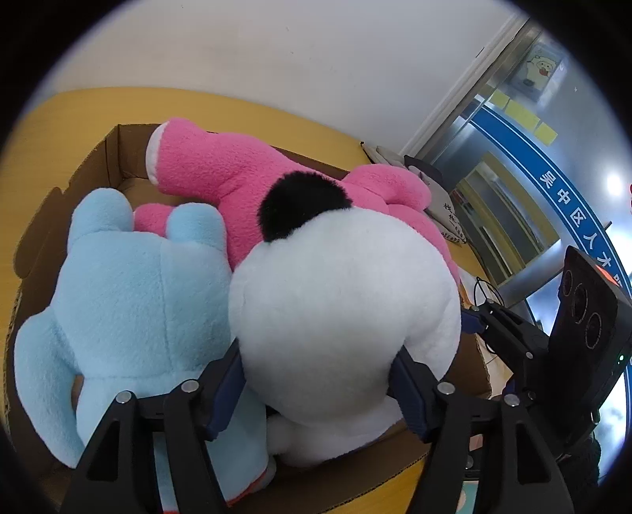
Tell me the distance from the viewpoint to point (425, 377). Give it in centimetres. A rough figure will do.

I'd estimate 8 centimetres.

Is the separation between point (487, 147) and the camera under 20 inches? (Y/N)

N

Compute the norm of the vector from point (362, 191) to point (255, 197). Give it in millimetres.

Approximately 108 millimetres.

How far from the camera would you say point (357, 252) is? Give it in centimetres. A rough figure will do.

Its depth is about 10 centimetres.

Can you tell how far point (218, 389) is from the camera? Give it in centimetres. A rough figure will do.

Estimated at 7 centimetres.

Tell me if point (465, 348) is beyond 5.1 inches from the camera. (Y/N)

Y

